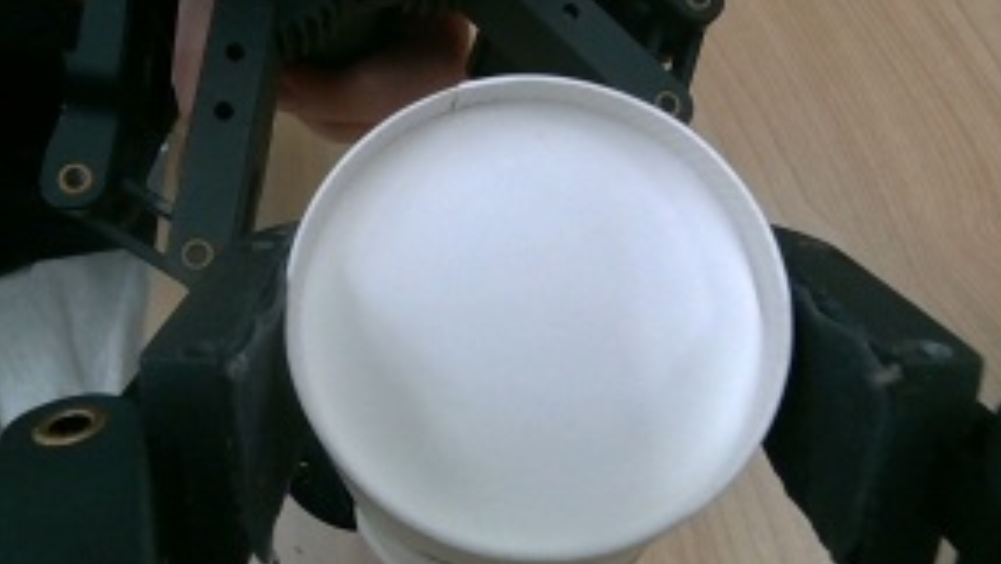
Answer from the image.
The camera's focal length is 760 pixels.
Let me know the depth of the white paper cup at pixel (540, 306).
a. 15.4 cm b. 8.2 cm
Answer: b
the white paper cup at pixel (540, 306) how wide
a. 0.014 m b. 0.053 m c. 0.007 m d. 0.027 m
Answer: b
